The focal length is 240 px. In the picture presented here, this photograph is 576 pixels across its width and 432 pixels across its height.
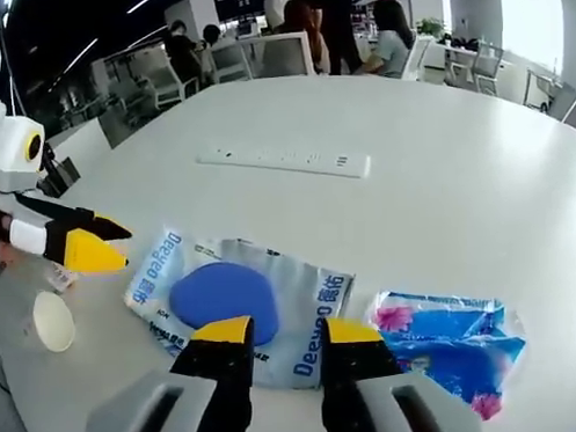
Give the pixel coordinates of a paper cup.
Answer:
[50, 320]

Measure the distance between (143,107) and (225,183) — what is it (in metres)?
4.548

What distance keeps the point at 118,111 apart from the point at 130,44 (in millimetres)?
1538

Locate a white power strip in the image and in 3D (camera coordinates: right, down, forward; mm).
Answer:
[283,159], at (-7, -89, 379)

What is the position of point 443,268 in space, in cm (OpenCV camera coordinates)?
(15.2, 5.2, 20.1)

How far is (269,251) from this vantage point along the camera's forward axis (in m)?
0.236

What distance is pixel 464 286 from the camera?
0.595 ft

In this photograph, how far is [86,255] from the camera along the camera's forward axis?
0.392 ft

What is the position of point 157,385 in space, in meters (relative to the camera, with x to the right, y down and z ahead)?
(-0.038, 0.050, 0.051)

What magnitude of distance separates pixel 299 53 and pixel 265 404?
1.566 metres

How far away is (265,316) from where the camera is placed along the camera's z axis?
18.7 cm

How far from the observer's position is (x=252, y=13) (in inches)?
99.41

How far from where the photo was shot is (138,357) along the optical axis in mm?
175

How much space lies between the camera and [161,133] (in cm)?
59.6

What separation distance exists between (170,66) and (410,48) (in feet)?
8.393

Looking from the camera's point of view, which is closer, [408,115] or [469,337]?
[469,337]

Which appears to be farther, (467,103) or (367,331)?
(467,103)

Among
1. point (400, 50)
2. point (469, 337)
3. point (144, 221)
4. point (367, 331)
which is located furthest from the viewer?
point (400, 50)

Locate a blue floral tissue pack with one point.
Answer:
(447,335)

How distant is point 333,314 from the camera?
0.170 meters
